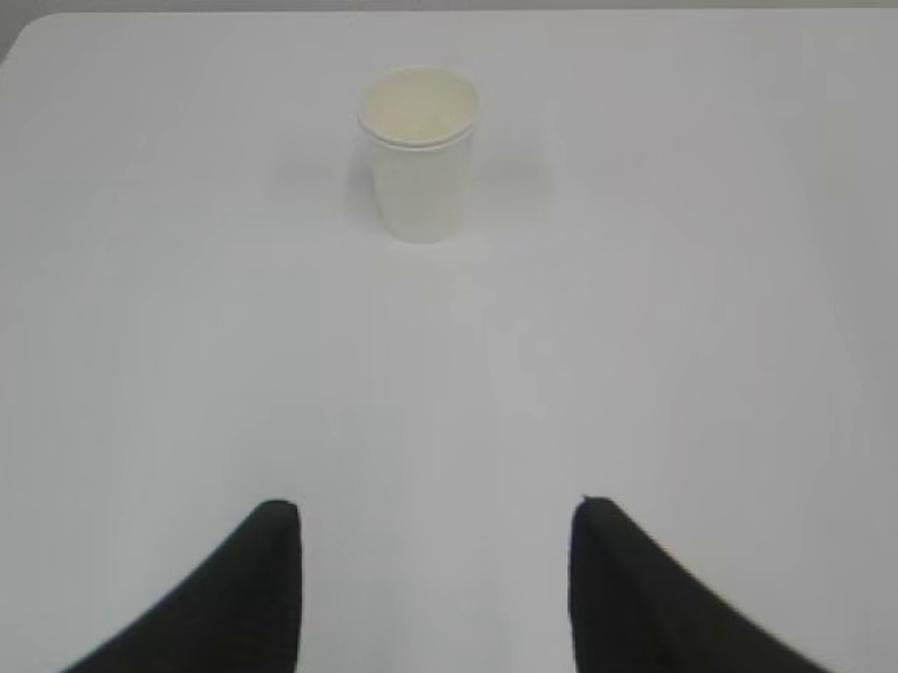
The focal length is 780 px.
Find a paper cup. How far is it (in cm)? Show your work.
Location: (416, 114)
Opposite edges: (401, 239), (423, 67)
Size in pixels = √((423 − 401)² + (239 − 67)²) = 173 px
Actual size ≈ 10.3 cm
Depth = focal length × actual size / size in pixels = 780 × 10.3 / 173 = 46.4 cm
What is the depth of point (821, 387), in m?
0.42
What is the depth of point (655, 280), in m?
0.47
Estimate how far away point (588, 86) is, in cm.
58.9
